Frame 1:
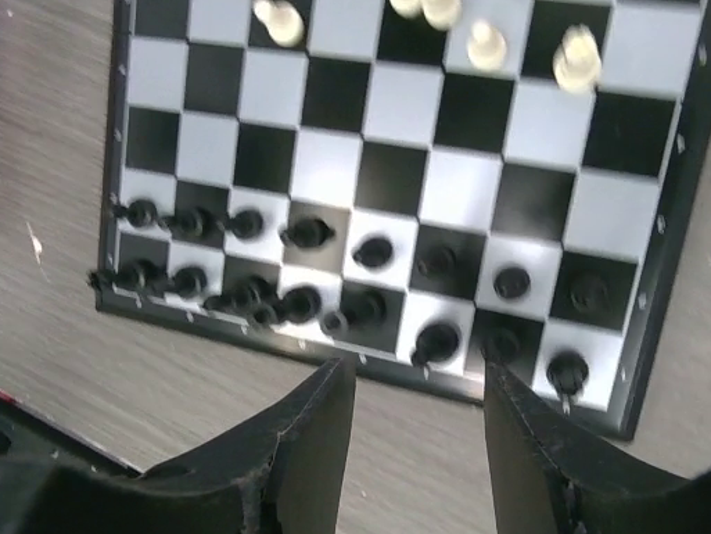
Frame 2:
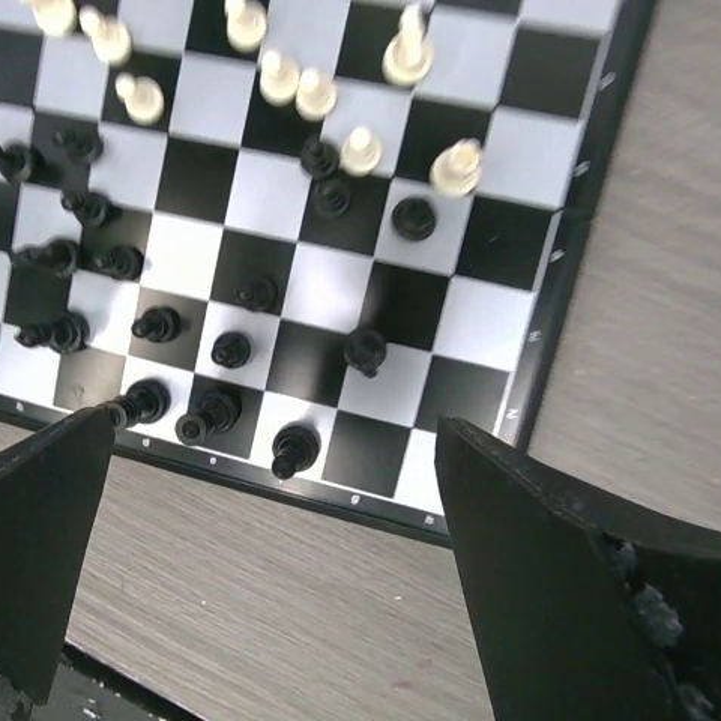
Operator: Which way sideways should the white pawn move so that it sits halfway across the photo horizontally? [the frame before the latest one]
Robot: left
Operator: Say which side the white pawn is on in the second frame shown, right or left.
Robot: left
